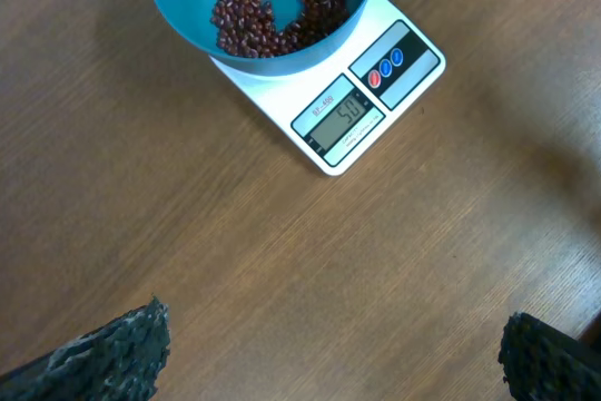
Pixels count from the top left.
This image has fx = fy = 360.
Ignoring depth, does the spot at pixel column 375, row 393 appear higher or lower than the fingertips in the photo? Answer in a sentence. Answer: The spot at pixel column 375, row 393 is lower in the photo.
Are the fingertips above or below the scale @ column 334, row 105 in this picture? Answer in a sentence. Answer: In the picture, the fingertips are below the scale @ column 334, row 105.
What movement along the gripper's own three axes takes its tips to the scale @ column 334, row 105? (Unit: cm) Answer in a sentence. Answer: Go 1cm left, 1cm up and 26cm forward.
